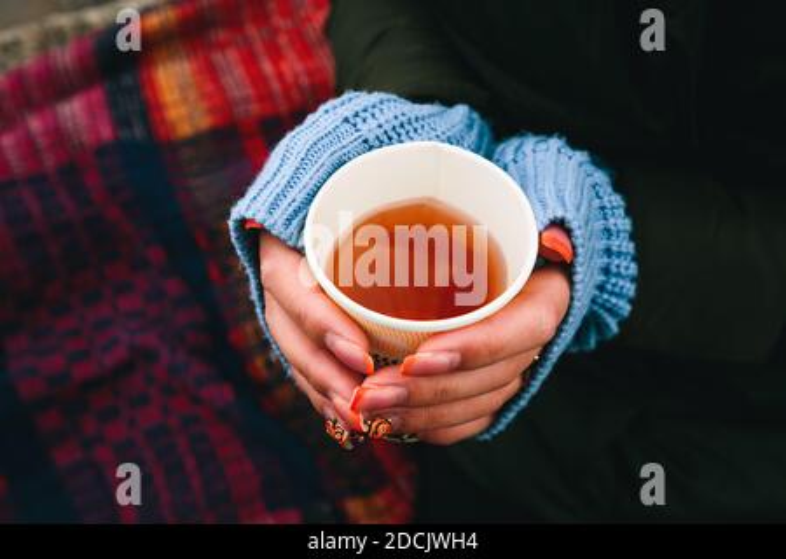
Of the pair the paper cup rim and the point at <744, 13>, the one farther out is the point at <744, 13>.
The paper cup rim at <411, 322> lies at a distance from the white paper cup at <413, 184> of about 8.0 centimeters.
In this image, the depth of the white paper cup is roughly 48.7 centimeters.
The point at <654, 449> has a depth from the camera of 61.4 centimeters.
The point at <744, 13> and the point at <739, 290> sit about 12.9 centimeters from each other.
